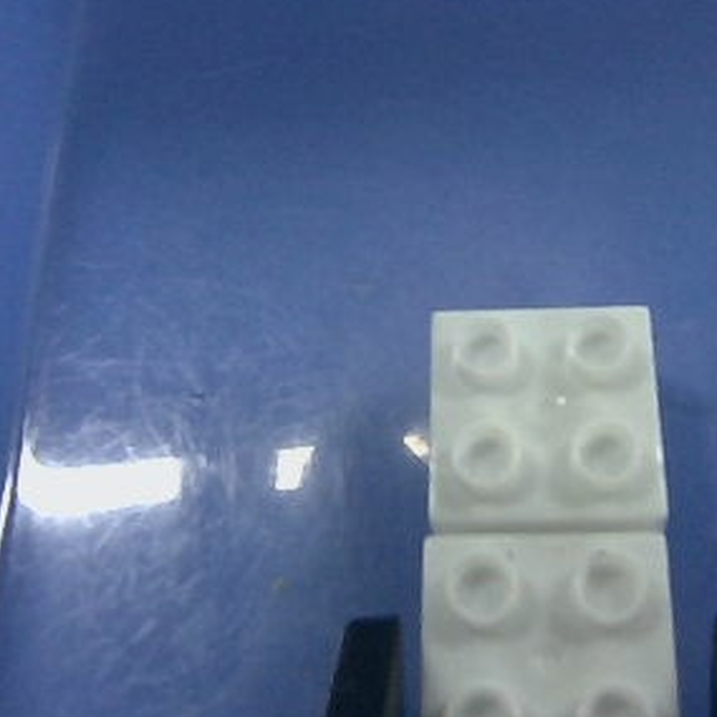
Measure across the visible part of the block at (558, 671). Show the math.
Real size ≈ 3.1 cm
Endpoints: (422, 671), (675, 671)
Apparent size = 675 - 422 = 253 px
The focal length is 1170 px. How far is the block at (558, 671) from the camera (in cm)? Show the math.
Distance = focal length × real size / apparent size = 1170 × 3.1 / 253 = 14.3 cm
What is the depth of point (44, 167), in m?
0.210
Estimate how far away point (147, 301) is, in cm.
19.7
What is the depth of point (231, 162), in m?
0.210
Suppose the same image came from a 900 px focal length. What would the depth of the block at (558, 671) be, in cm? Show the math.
Distance = focal length × real size / apparent size = 900 × 3.1 / 253 = 11.0 cm
